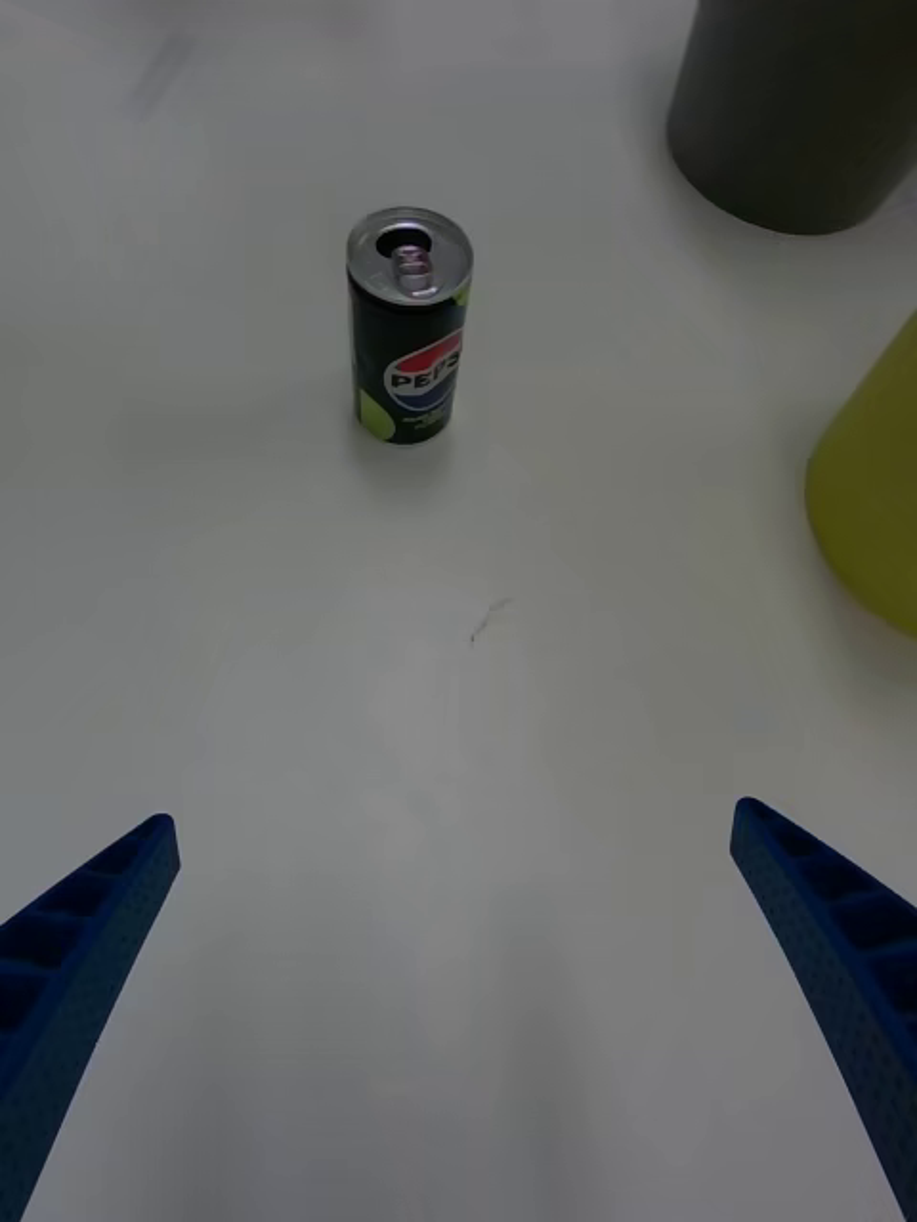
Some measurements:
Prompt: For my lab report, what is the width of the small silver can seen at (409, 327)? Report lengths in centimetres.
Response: About 4.9 cm.

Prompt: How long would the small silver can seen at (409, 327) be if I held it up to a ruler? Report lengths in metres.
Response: About 0.109 m.

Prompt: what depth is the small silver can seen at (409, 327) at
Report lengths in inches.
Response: About 12.0 in.

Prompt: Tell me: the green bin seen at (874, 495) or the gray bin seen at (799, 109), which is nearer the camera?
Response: The green bin.

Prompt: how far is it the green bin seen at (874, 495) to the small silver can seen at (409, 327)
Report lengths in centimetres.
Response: About 22.2 cm.

